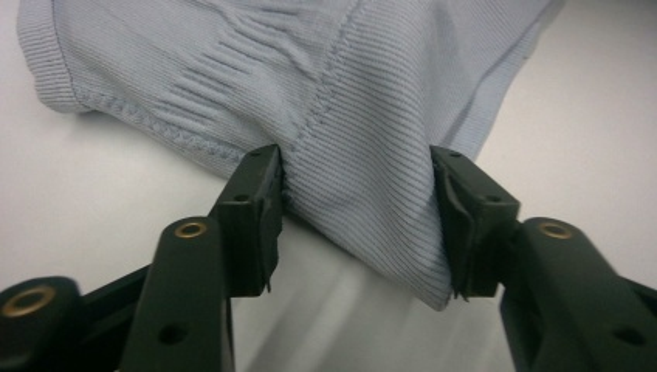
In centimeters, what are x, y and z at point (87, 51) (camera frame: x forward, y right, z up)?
(12.2, -8.8, 4.9)

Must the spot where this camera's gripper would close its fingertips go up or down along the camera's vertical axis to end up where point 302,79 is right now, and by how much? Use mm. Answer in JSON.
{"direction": "up", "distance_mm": 35}

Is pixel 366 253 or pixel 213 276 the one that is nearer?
pixel 213 276

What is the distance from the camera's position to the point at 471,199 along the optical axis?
0.079 m

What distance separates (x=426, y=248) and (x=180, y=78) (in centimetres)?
10.2

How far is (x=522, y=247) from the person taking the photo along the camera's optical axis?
71 mm

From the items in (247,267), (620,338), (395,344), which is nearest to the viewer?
(620,338)

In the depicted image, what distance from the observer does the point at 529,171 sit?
0.148m

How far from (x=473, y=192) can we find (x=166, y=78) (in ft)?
0.360

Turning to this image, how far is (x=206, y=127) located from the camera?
0.397ft

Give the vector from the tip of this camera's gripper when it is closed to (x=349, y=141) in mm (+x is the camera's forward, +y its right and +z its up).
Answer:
(-10, -4, 15)

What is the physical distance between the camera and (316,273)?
0.133 meters

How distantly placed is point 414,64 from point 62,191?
0.497 feet

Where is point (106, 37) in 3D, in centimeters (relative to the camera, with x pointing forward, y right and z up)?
(12.3, -8.2, 5.5)

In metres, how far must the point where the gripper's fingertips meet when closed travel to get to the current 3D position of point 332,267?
0.039

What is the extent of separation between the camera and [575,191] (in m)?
0.144

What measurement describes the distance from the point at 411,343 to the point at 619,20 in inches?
8.44

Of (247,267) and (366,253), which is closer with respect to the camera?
(247,267)

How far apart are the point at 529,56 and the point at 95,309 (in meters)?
0.208

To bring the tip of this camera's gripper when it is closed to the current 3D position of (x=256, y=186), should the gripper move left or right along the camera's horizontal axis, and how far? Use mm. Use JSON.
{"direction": "left", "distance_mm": 28}

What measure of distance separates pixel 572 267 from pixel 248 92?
96 millimetres

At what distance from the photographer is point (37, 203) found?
0.463 ft

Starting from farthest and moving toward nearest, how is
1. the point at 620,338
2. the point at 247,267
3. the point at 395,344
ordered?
the point at 395,344
the point at 247,267
the point at 620,338

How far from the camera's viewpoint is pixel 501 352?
12.2 centimetres

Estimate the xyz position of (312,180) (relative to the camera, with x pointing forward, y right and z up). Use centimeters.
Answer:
(10.6, -0.5, 0.2)

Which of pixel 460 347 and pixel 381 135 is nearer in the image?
pixel 381 135

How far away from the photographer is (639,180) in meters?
0.146
